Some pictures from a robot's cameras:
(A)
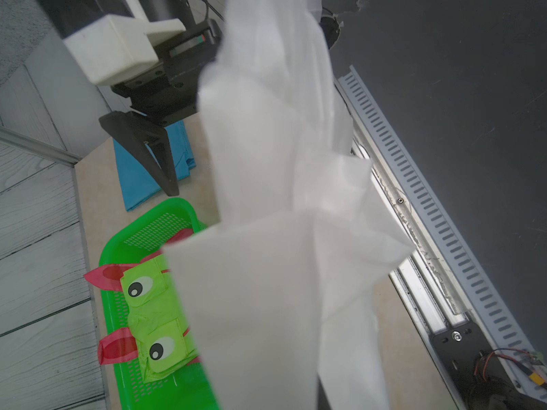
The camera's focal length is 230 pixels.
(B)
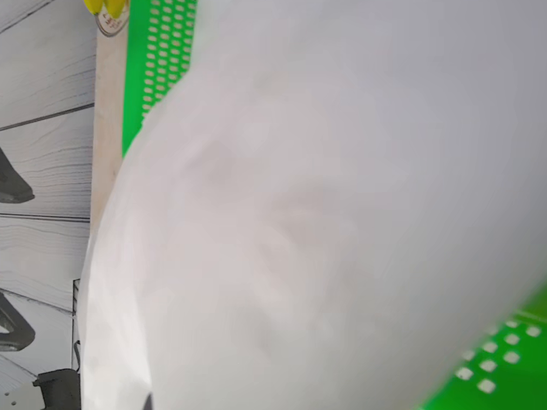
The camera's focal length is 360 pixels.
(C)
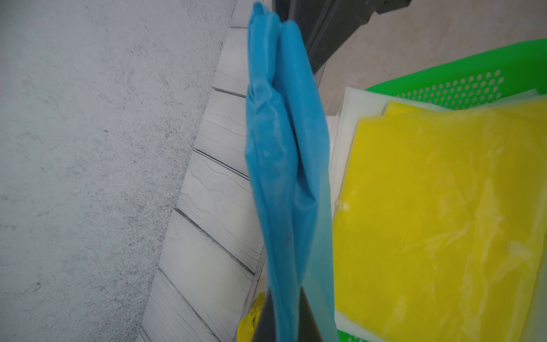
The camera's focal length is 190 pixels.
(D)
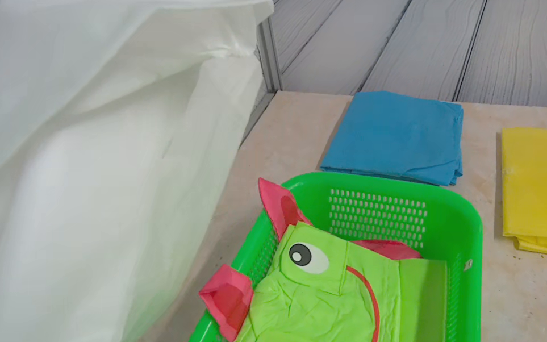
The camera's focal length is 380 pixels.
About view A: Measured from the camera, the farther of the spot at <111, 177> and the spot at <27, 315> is the spot at <111, 177>.
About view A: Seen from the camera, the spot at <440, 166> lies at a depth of 0.397 metres.
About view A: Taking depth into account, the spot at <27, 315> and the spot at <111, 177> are 0.364 metres apart.
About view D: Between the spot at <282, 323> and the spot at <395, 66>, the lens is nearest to the spot at <282, 323>.
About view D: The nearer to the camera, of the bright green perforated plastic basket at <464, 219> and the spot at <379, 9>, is the bright green perforated plastic basket at <464, 219>.
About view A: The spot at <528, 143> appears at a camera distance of 0.358 metres.
